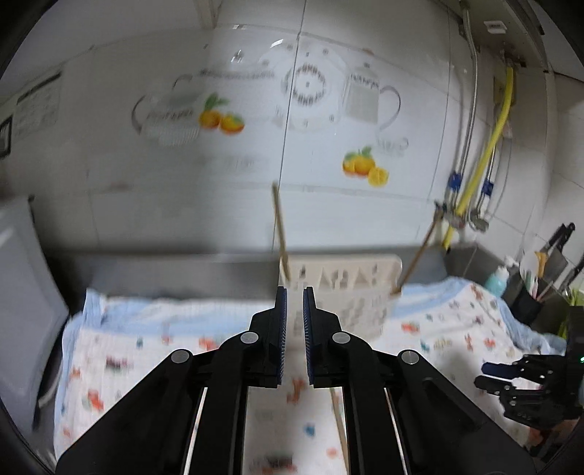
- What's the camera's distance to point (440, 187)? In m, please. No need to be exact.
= 0.43
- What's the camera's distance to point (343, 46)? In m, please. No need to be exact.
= 0.25
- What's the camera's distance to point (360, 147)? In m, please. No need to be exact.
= 0.34
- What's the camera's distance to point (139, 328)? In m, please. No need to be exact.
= 0.30
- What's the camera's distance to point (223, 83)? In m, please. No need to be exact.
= 0.25
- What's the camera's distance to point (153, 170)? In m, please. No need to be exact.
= 0.28
